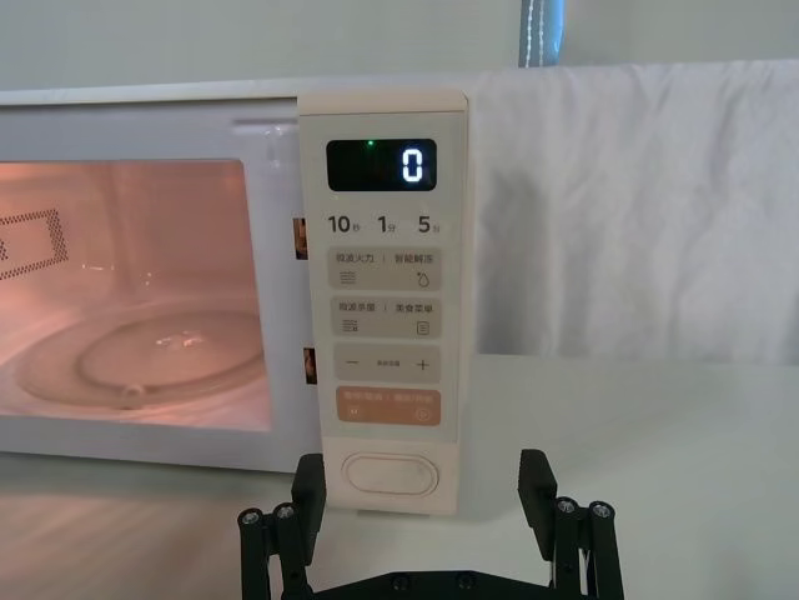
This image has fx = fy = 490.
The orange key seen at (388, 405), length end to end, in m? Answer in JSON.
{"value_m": 0.059}
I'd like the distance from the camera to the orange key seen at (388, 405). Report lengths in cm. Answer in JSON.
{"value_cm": 28.0}
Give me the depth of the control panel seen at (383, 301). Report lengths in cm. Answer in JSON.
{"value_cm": 26.0}
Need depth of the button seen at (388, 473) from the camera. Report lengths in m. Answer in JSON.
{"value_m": 0.295}
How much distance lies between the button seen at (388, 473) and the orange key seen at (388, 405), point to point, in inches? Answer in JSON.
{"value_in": 1.8}
